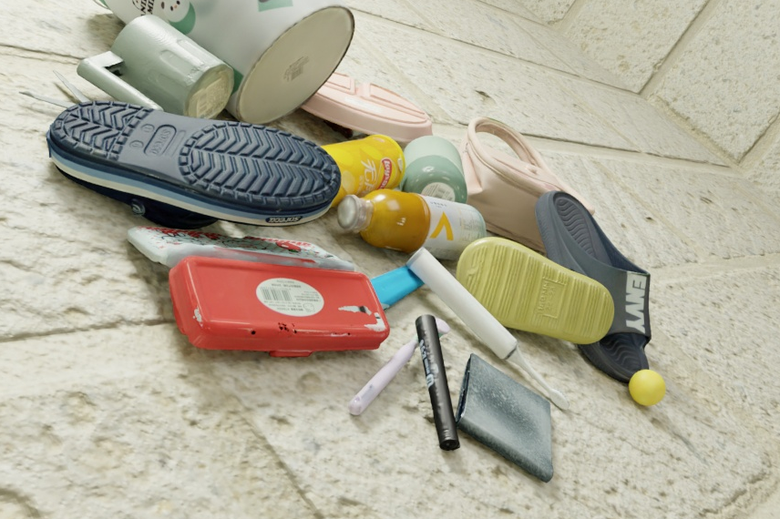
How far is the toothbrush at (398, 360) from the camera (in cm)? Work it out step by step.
Edges: (348, 411), (444, 321)
Actual span across the view ≈ 11.6 cm
Apparent span = √((444 − 348)² + (411 − 321)²) = 132 px
Focal length ≈ 840 px
Depth = focal length × actual span ÷ apparent span = 840 × 11.6 ÷ 132 = 73.8 cm
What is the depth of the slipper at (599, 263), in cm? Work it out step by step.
Edges: (558, 191), (626, 383)
Actual span across the view ≈ 24.7 cm
Apparent span = √((626 − 558)² + (383 − 191)²) = 204 px
Depth = focal length × actual span ÷ apparent span = 840 × 24.7 ÷ 204 = 101.7 cm
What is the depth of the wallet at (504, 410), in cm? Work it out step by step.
Edges: (471, 355), (547, 482)
Actual span across the view ≈ 13.7 cm
Apparent span = √((547 − 471)² + (482 − 355)²) = 148 px
Depth = focal length × actual span ÷ apparent span = 840 × 13.7 ÷ 148 = 77.8 cm
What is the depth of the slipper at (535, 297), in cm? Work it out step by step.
Edges: (458, 259), (608, 331)
Actual span across the view ≈ 18.9 cm
Apparent span = √((608 − 458)² + (331 − 259)²) = 166 px
Depth = focal length × actual span ÷ apparent span = 840 × 18.9 ÷ 166 = 95.6 cm
